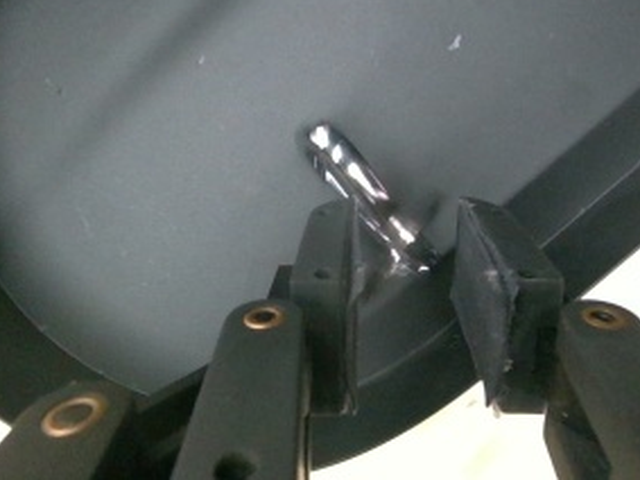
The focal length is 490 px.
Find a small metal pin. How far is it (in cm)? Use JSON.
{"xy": [340, 166], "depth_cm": 12.5}
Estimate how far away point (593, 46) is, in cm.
12.5
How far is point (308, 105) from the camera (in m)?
0.125
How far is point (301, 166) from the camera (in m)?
0.126
